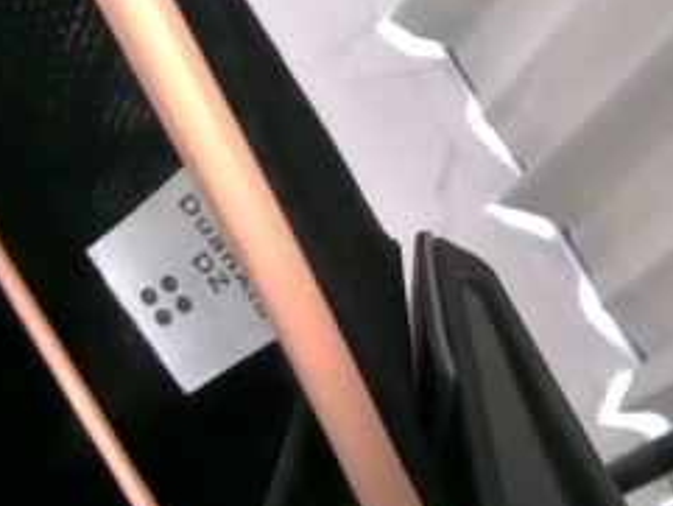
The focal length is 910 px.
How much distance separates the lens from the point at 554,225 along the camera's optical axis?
160.4cm

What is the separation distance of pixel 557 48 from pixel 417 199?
33.7cm

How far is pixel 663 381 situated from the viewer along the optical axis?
1.407 metres

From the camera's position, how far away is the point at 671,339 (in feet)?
4.794

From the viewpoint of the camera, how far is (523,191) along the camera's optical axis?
158.4cm

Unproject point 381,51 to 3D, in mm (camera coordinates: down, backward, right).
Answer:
(-369, -1685, 82)

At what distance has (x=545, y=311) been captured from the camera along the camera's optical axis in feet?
5.013

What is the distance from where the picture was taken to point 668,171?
4.606 ft

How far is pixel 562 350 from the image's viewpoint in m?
1.498

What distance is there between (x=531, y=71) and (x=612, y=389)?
556 millimetres

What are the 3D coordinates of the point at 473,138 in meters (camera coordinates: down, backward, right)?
(-0.209, -1.667, 0.249)

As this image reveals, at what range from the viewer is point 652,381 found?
4.700ft

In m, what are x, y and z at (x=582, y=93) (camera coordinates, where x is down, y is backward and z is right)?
(-0.261, -1.499, 0.402)

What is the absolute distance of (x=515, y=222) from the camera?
1.601 m

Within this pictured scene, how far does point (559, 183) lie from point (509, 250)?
14.1 centimetres
